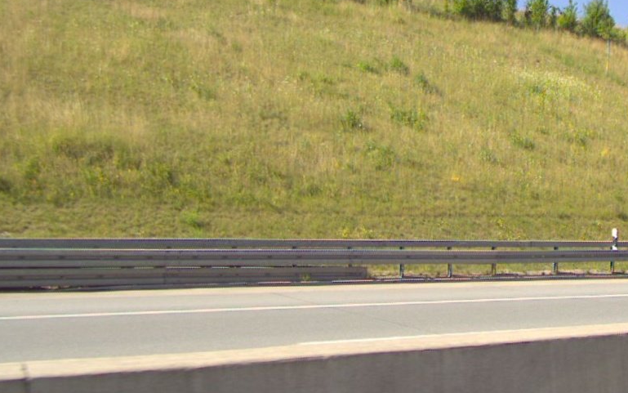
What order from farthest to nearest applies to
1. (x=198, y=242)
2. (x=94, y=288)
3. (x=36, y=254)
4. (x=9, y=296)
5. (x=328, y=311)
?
(x=198, y=242) > (x=36, y=254) > (x=94, y=288) > (x=9, y=296) > (x=328, y=311)

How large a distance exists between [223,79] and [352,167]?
7030 millimetres

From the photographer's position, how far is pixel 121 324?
957cm

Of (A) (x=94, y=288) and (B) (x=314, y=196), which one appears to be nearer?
(A) (x=94, y=288)

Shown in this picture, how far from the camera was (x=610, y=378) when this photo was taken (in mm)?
4046

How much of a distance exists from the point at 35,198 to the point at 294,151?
7.72m

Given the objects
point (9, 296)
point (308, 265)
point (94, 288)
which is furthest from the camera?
point (308, 265)

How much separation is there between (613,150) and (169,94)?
17624mm

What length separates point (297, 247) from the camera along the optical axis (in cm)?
1730

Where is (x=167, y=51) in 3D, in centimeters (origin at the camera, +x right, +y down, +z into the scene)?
(-518, -503, 3029)

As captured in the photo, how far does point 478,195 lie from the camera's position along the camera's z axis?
80.2ft

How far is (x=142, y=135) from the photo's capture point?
22.9m

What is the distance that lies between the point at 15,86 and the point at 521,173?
15.8 metres

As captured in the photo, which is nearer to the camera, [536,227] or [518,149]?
[536,227]

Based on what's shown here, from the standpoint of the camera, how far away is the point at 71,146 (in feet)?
69.6

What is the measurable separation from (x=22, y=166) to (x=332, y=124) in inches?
401

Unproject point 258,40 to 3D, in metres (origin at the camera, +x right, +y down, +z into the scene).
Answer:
(-2.12, -6.03, 33.21)

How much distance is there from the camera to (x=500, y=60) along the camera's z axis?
40757 mm

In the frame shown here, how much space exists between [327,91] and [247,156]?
7812 mm

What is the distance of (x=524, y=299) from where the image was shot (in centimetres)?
1299

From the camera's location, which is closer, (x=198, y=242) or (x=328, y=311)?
(x=328, y=311)

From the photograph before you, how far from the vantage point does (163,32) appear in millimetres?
31926

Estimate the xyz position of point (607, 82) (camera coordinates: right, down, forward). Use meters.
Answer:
(16.25, -6.08, 43.09)
